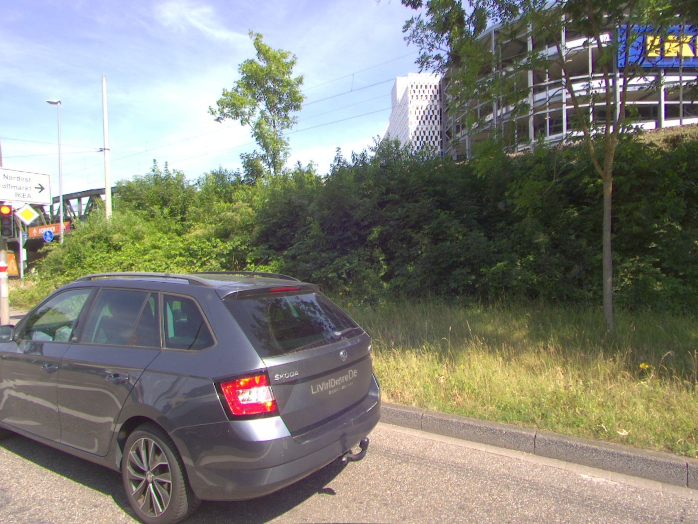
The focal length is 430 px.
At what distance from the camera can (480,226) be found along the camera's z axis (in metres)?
12.0

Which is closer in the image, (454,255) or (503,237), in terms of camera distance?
(454,255)

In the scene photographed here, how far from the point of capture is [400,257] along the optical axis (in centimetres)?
1148

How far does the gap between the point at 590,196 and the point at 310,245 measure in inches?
325

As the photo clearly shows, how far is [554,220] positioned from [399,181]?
4619 millimetres

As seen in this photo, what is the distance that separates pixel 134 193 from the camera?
26.4 m

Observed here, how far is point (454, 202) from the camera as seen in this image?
12856 mm

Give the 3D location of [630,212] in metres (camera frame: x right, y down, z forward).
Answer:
(7.04, -1.20, 10.90)

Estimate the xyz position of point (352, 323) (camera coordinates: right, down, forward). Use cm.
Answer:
(2, 43, 313)

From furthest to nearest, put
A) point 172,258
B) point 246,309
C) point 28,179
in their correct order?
point 172,258, point 28,179, point 246,309

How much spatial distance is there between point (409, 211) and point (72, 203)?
4367cm

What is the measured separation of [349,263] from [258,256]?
8.64 feet

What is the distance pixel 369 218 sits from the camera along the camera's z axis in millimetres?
11829

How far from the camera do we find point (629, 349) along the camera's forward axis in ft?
21.3

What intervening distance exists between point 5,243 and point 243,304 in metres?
61.8

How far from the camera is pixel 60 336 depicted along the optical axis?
3181mm

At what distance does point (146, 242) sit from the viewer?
53.9 ft

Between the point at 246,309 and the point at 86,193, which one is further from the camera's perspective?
the point at 86,193

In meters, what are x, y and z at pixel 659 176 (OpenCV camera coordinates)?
(8.29, -2.19, 11.64)

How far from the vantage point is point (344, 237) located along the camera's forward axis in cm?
1171

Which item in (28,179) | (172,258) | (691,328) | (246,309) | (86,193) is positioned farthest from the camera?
(86,193)

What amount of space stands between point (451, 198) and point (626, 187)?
436cm
